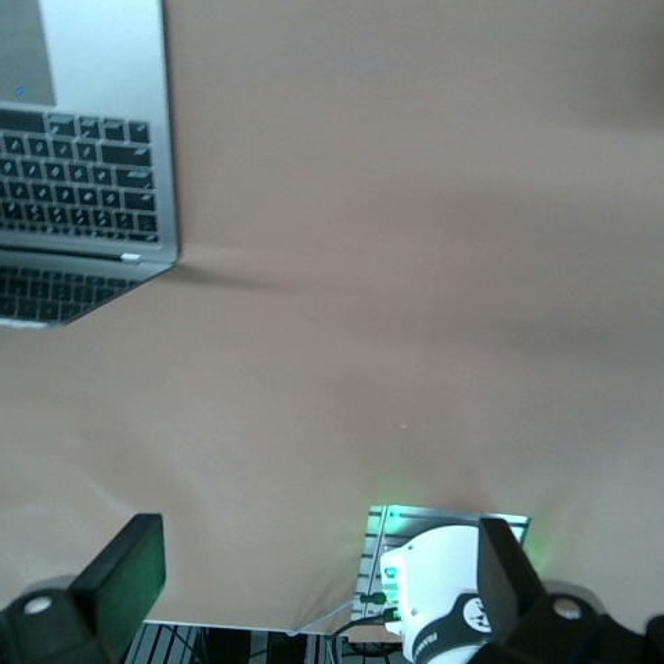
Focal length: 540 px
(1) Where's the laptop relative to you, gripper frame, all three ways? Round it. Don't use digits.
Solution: Left by twenty-six centimetres, up by thirteen centimetres, forward by thirty-one centimetres.
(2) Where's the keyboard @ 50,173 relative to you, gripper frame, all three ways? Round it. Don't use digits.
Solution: Left by twenty-four centimetres, up by sixteen centimetres, forward by thirty centimetres.
